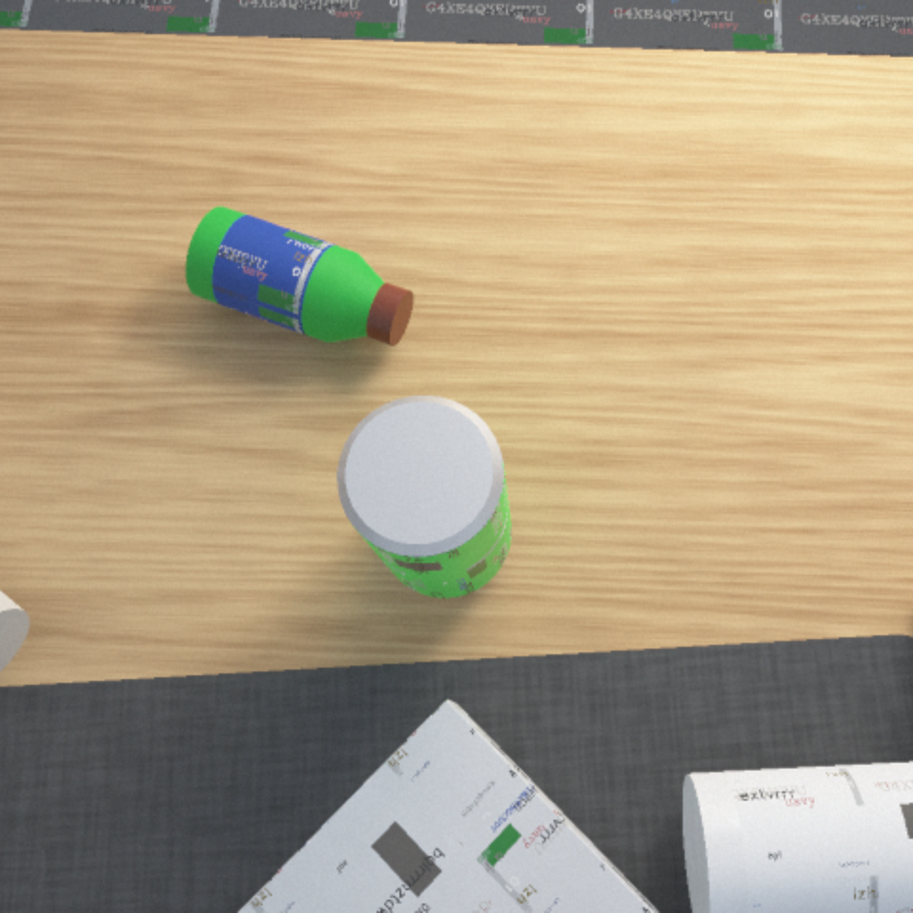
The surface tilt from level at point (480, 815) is 0°.
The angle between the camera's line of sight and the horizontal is 73°.
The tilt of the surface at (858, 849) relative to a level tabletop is 6°.
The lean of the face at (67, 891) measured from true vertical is 90°.
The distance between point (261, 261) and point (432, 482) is 179mm.
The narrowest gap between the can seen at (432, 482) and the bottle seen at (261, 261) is 65mm.
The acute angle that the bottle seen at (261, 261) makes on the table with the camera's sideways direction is 22°.
